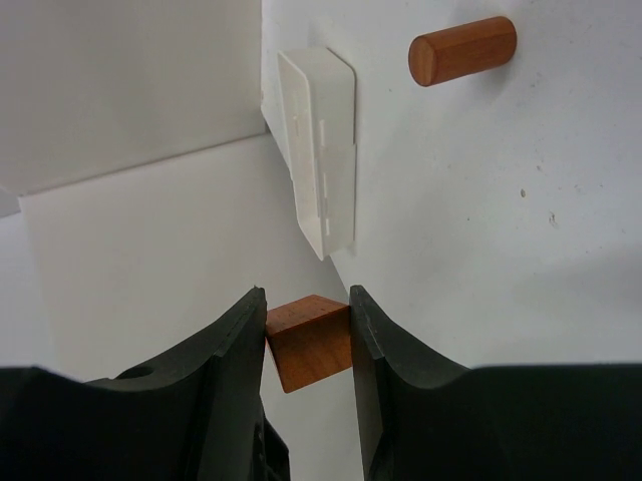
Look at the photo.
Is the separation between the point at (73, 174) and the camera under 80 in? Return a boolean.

true

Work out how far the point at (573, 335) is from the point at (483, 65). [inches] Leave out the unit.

7.7

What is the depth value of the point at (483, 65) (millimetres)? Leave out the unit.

237

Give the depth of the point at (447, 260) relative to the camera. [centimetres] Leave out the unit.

39.7

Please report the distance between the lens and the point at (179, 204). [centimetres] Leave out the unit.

87.5

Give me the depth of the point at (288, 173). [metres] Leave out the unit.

0.957

